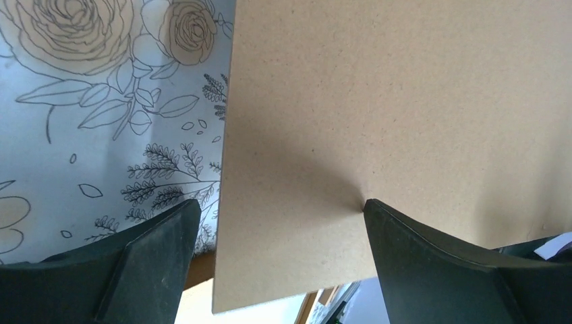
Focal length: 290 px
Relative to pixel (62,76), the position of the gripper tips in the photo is lower.
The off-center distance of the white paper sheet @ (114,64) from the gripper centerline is 0.055 metres to the left.
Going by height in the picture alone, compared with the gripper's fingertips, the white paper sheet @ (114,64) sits higher.
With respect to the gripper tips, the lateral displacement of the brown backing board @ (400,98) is 0.057 metres to the right.
